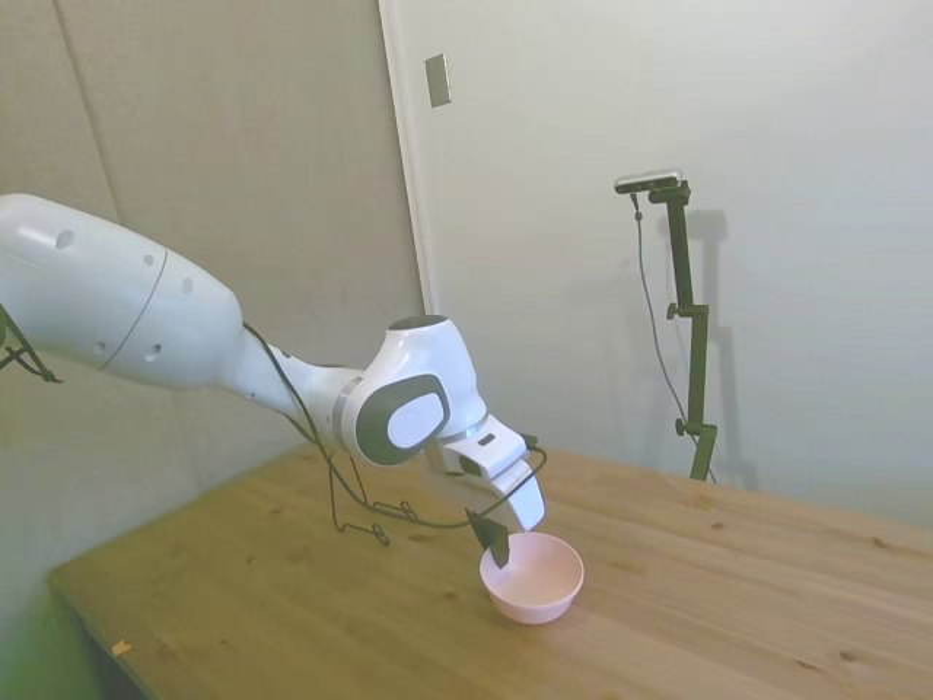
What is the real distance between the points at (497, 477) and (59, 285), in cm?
42.8
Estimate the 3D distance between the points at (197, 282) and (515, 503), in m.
0.381
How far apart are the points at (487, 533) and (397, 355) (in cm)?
27.2
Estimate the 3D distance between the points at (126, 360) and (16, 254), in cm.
9.5
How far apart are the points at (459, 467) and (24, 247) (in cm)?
43.5
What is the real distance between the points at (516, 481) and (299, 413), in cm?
25.0
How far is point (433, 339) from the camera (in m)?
0.607
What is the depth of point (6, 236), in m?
0.370
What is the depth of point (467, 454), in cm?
62.6
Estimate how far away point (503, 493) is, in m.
0.614
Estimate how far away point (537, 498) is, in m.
0.632
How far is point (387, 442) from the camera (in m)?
0.558
